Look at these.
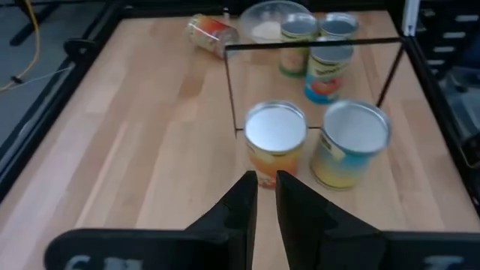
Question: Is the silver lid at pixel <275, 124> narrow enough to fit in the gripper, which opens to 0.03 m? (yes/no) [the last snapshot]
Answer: No

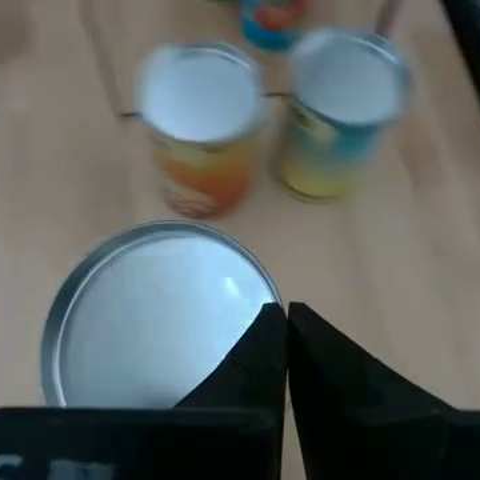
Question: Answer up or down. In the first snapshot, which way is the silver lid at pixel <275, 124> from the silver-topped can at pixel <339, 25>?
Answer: down

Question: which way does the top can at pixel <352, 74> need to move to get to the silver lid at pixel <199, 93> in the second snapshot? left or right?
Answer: left

